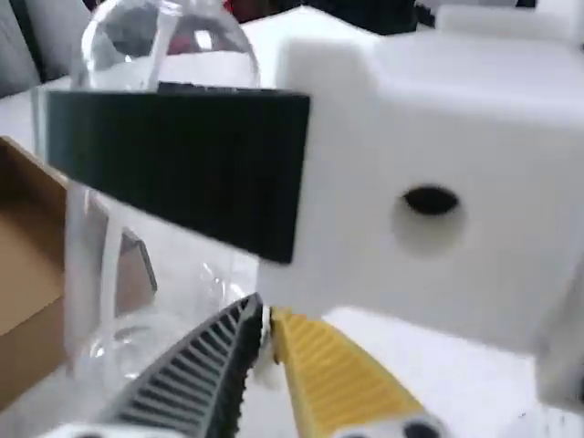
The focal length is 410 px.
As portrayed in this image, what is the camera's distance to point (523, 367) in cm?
24.6

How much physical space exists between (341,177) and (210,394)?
0.058 m

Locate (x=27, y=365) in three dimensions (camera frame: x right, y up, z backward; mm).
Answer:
(-135, -74, -210)

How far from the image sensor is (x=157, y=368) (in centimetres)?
9.0

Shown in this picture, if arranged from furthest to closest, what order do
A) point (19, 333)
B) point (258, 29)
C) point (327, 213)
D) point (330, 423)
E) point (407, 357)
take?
point (258, 29) > point (407, 357) > point (19, 333) > point (330, 423) > point (327, 213)

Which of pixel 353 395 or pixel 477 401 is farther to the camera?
pixel 477 401

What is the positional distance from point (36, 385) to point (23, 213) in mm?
140

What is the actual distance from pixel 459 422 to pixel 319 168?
0.727 ft

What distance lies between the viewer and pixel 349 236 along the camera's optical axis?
55 mm

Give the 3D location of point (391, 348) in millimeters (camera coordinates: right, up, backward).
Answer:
(59, -77, -250)

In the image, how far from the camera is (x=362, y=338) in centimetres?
25.3

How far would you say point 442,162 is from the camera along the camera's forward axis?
0.158 feet

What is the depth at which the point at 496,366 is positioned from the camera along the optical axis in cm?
24.5

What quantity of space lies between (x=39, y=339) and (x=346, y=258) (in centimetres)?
21.1

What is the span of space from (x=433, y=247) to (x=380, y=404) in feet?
0.147

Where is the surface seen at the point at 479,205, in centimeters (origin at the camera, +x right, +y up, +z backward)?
(2.2, 0.2, -4.9)

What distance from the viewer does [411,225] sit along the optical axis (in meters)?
0.053

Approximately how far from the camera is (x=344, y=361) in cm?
9.7

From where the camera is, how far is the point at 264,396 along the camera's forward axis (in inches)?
8.92

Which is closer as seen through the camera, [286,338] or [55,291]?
[286,338]

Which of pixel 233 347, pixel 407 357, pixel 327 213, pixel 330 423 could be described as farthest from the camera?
pixel 407 357

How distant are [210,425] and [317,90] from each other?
0.210 ft

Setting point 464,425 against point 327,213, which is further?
point 464,425
